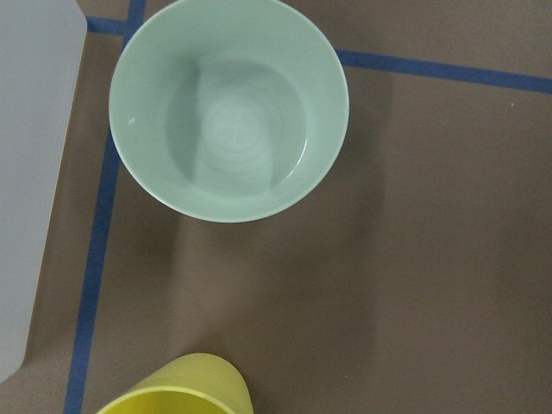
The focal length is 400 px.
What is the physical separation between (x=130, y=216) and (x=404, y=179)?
16.7cm

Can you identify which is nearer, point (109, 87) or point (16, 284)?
point (16, 284)

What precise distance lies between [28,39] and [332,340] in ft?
0.729

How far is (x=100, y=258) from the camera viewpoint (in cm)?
23.6

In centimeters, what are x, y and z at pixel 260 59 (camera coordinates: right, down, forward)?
(-1.0, -9.0, 24.0)

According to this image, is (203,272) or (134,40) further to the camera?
(203,272)

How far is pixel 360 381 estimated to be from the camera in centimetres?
23.5

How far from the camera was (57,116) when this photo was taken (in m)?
0.226

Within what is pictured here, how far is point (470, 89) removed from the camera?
25.0 centimetres

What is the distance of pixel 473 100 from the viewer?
0.819 ft

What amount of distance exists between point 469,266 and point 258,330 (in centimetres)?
13.3

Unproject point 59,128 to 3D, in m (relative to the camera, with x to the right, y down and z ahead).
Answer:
(-0.125, -0.046, 0.231)

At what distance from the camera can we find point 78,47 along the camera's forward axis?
238mm

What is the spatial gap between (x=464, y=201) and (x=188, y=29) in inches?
7.46

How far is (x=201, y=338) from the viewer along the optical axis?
0.769ft

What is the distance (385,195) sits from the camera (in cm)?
24.4

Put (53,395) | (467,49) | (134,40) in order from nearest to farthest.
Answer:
(134,40) → (53,395) → (467,49)

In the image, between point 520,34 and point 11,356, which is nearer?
point 11,356

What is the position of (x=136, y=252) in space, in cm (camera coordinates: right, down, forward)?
(-8.2, 2.5, 23.7)

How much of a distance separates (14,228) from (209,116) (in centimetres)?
12.0

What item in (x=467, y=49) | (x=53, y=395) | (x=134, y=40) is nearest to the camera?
(x=134, y=40)

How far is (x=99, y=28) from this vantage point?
0.809 feet

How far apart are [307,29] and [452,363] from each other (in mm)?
207
